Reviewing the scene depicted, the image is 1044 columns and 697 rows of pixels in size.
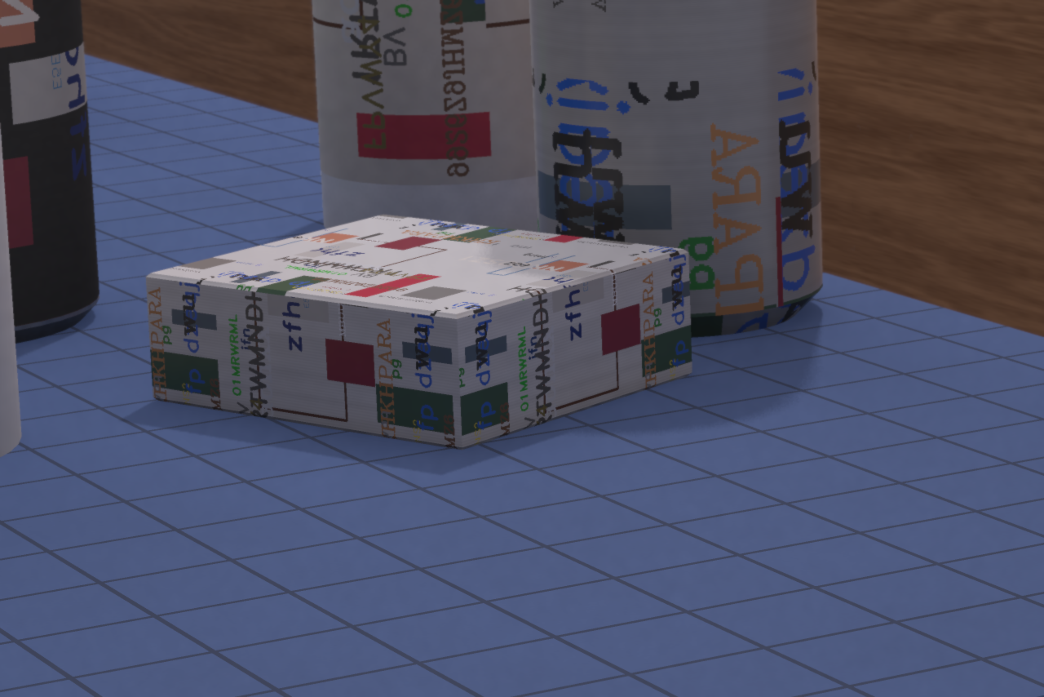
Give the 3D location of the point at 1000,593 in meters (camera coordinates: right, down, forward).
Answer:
(0.082, 0.042, 0.673)

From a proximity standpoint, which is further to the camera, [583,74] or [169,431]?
[583,74]

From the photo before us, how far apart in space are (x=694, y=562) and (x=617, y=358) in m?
0.129

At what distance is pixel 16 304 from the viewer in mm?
897

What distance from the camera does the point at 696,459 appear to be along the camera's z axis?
0.773 m

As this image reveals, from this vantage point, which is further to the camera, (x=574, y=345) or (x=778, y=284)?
(x=778, y=284)

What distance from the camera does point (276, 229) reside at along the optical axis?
3.378ft

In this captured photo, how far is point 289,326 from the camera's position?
2.659 feet

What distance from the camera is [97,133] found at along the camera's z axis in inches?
47.10

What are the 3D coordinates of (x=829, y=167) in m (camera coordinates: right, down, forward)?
(0.114, -0.067, 1.445)

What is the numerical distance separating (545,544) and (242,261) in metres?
0.153

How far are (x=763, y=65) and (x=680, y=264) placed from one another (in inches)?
2.28

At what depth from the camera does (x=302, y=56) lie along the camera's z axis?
1.853 m

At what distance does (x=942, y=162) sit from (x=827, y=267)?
0.092m

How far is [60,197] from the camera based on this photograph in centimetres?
90.3

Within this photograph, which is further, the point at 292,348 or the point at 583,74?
the point at 583,74

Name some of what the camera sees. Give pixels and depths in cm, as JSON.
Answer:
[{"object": "box", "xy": [420, 328], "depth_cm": 78.7}]

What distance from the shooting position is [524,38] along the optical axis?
0.998 metres
